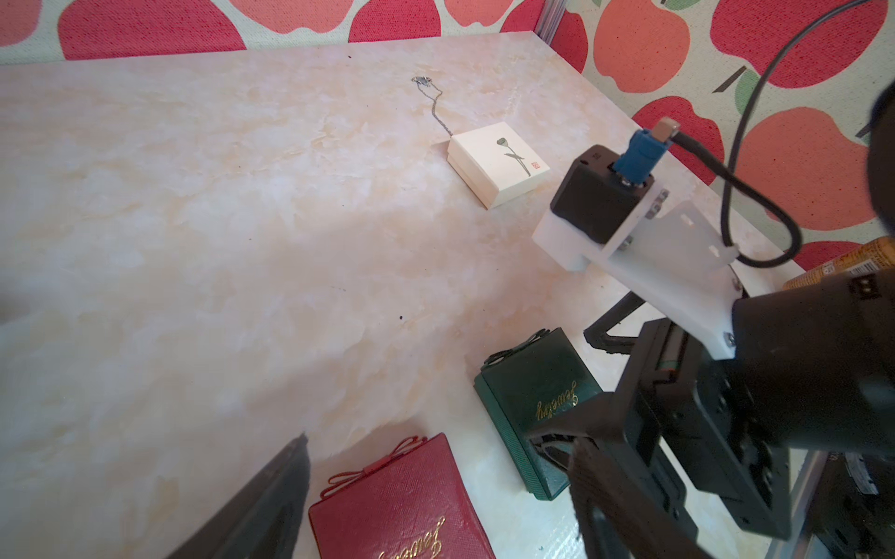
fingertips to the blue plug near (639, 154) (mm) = 119
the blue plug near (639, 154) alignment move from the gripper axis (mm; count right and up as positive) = [73, 72]
